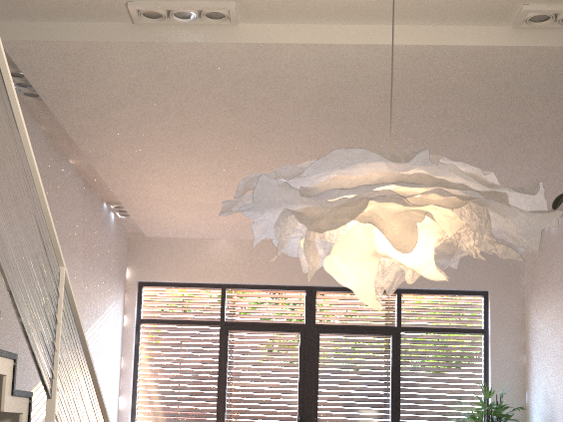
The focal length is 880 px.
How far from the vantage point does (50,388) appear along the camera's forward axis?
4563 millimetres

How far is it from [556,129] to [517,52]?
1527 millimetres

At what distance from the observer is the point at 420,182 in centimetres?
273

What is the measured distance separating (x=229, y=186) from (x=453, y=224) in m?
5.99

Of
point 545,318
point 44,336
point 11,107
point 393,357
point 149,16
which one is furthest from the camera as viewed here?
point 393,357

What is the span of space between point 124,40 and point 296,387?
665 cm

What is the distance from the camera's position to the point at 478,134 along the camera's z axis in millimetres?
7167

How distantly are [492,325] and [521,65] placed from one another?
6.00 m

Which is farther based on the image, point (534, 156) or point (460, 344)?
point (460, 344)

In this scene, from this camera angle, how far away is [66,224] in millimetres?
8468

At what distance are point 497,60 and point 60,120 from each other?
3.39m

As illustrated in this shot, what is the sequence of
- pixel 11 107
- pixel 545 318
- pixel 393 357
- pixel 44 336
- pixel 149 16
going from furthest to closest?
pixel 393 357 → pixel 545 318 → pixel 149 16 → pixel 44 336 → pixel 11 107

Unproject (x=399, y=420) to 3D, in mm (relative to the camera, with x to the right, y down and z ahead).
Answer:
(1503, 2655, 11080)

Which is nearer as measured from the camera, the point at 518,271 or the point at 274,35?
the point at 274,35

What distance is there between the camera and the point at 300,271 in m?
11.5

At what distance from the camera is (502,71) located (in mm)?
5969

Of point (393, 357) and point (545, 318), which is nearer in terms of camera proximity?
point (545, 318)

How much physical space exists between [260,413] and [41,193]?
24.2ft

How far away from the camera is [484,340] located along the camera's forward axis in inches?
445

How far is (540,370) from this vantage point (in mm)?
10460

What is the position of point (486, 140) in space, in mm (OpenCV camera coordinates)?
(1652, -562, 7302)

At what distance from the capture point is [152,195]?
924 cm

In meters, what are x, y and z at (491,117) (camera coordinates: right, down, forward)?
(1.57, -0.69, 6.79)
